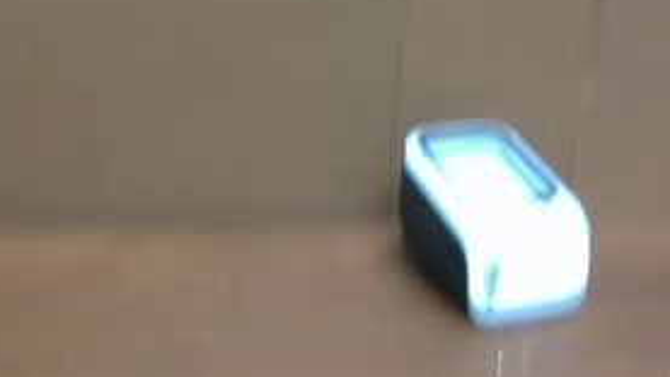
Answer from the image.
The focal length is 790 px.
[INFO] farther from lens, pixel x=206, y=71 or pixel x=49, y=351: pixel x=206, y=71
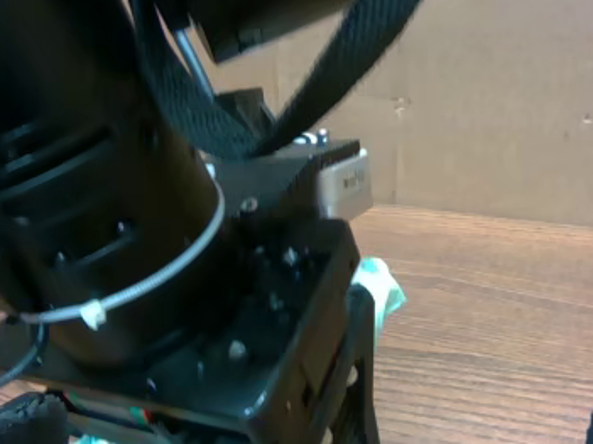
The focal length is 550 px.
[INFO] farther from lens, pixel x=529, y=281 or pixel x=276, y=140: pixel x=529, y=281
